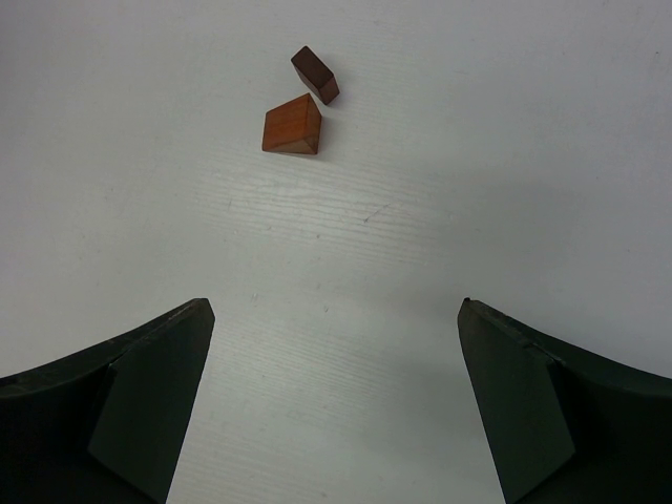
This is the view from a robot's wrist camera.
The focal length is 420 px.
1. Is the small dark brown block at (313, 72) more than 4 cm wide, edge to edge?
no
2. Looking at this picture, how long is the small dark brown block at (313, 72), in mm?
37
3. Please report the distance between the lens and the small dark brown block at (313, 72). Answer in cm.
26.7
